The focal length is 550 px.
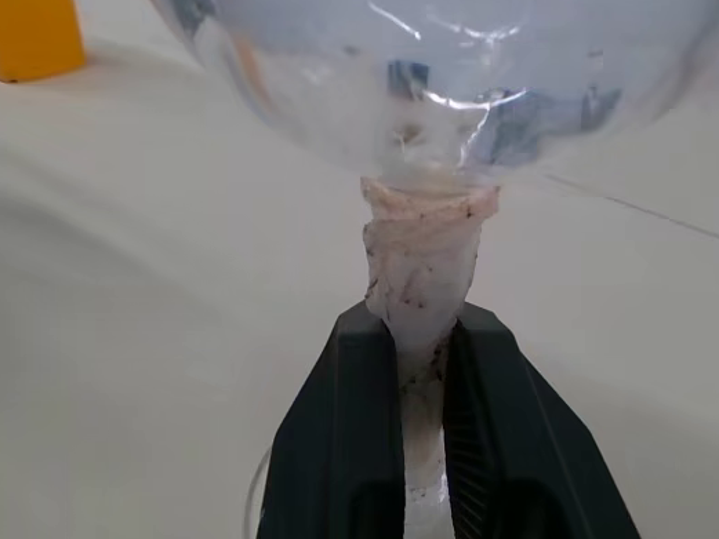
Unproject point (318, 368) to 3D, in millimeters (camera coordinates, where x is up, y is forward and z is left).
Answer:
(-14, 76, 6)

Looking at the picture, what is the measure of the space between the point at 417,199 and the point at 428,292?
0.014 m

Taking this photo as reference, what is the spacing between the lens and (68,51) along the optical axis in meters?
0.350

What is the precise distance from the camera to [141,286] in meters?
0.190

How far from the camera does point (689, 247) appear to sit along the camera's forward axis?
0.231m

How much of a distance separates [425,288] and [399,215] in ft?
0.038

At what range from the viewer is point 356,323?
0.081 m

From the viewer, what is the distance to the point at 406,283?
0.076m

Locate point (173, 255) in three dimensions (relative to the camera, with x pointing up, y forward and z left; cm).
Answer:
(0.5, 20.5, 7.0)

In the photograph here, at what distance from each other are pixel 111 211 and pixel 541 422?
210 mm

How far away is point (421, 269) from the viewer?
74 millimetres

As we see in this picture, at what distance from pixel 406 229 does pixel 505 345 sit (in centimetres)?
2.2

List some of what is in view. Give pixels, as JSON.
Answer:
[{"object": "drink", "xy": [15, 18]}]

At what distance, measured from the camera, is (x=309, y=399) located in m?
0.070

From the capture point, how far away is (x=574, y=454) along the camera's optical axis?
64 mm
